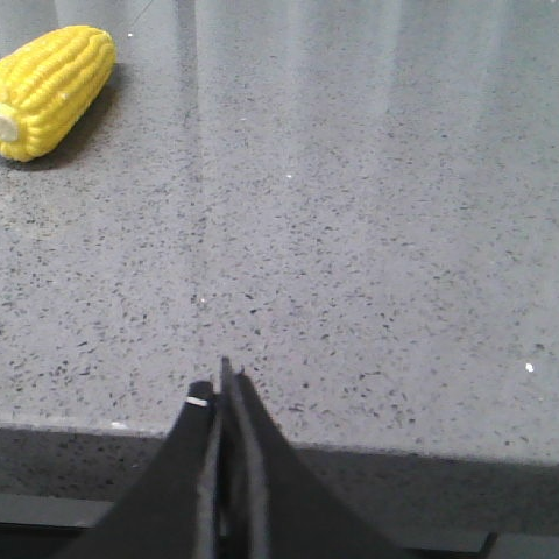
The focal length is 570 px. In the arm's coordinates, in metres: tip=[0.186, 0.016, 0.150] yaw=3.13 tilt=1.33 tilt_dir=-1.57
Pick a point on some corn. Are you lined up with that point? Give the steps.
Corn: at (32, 96)
Going straight down, the gripper lands at: (238, 545)
Error right in the picture ≈ -0.094 m
Error up in the picture ≈ 0.209 m
Picture right, in the arm's axes = (cos(yaw), sin(yaw)) = (cos(3.13), sin(3.13)) = (-1.000, 0.012)
Picture up, in the arm's axes = (-sin(yaw), cos(yaw)) = (-0.012, -1.000)
Move = error right · picture right + error up · picture up = -0.094 · (-1.000, 0.012) + 0.209 · (-0.012, -1.000) = (0.091, -0.210) m
Goal = tip + move = (0.186, 0.016) + (0.091, -0.210) = (0.277, -0.194) m
Length of the move = √(0.091² + (-0.210)²) = 0.229 m
Lined up (within 0.02 m)? 0.229 ≥ 0.02, so no
